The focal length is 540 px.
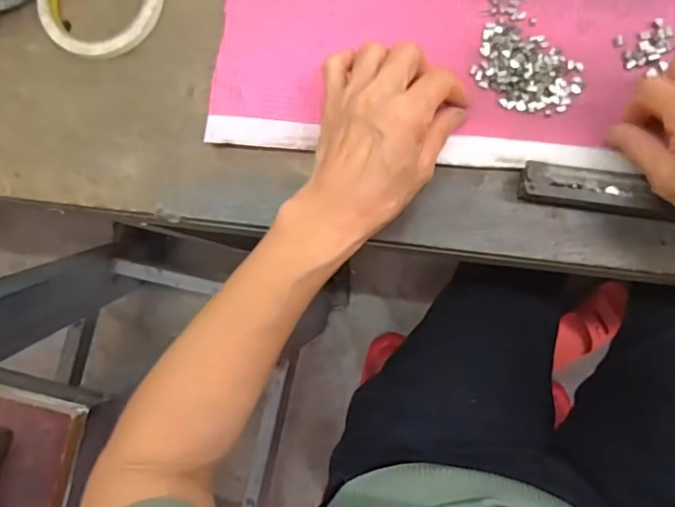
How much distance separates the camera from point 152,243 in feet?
3.60

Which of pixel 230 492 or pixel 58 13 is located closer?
pixel 58 13

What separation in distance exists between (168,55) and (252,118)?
0.302 ft

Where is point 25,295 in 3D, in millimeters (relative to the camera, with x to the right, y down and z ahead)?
(-452, 60, 803)

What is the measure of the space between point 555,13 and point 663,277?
19.6cm

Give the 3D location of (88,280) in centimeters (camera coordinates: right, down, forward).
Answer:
(-42.5, 4.6, 94.3)

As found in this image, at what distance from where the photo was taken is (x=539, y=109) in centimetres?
36.2

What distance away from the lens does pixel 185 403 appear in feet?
1.06

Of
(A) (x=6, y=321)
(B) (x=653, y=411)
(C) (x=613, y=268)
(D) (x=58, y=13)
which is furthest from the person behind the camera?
(A) (x=6, y=321)

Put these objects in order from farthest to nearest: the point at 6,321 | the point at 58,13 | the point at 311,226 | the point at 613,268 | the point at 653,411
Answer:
the point at 6,321
the point at 653,411
the point at 58,13
the point at 613,268
the point at 311,226

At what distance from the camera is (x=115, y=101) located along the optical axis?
41.9 centimetres

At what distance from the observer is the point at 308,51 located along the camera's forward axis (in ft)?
1.29

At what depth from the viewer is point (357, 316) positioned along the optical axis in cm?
106.9

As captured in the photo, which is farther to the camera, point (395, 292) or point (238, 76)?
point (395, 292)

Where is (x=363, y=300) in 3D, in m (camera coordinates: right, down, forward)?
(0.054, 0.094, 1.070)

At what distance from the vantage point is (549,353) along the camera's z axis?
0.60m

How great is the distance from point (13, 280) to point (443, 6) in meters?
0.72

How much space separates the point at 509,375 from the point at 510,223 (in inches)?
9.79

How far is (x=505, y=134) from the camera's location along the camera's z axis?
36.7cm

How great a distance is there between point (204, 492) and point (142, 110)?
0.909 feet

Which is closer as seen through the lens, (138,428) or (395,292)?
(138,428)

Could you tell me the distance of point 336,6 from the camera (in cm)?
39.4

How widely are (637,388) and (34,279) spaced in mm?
805
